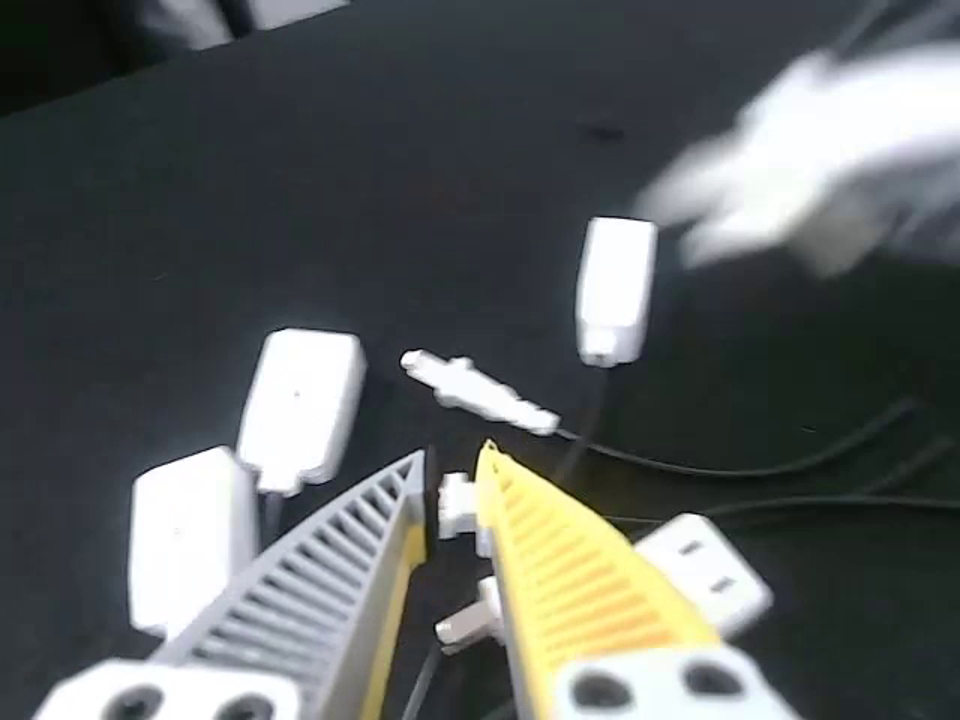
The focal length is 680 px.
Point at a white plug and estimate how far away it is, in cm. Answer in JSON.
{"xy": [615, 281], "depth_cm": 24.9}
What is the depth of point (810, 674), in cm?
19.4
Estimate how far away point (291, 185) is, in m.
0.333
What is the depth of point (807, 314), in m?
0.275
